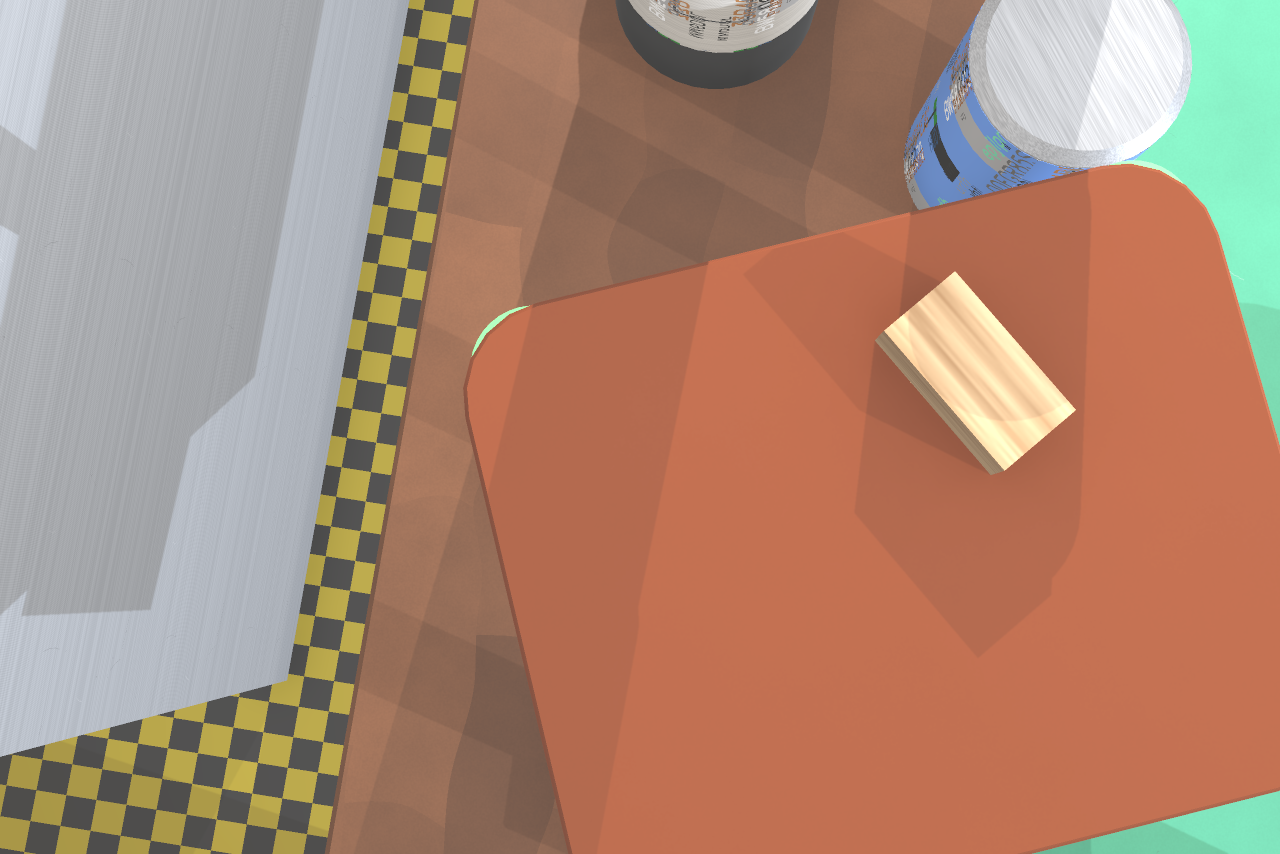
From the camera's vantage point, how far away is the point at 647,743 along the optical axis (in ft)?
1.15

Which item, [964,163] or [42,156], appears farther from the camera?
[42,156]

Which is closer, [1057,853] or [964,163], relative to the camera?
[964,163]

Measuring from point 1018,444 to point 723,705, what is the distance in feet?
0.29

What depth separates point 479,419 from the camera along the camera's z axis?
359 millimetres

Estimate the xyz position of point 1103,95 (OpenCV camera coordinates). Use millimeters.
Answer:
(135, -97, 454)

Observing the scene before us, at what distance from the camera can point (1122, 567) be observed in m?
0.35

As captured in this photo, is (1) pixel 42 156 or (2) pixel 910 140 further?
(1) pixel 42 156

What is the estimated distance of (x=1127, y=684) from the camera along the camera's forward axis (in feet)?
1.16

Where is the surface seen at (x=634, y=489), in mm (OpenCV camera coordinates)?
(-1, 14, 357)

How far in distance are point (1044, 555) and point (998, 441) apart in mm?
31

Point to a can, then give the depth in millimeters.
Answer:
[1048,95], 454 millimeters

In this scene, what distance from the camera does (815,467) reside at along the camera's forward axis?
1.173 ft

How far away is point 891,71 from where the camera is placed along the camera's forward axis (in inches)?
22.87

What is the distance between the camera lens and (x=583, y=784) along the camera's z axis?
350 millimetres

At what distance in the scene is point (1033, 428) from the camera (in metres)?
0.34

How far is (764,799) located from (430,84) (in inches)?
44.98
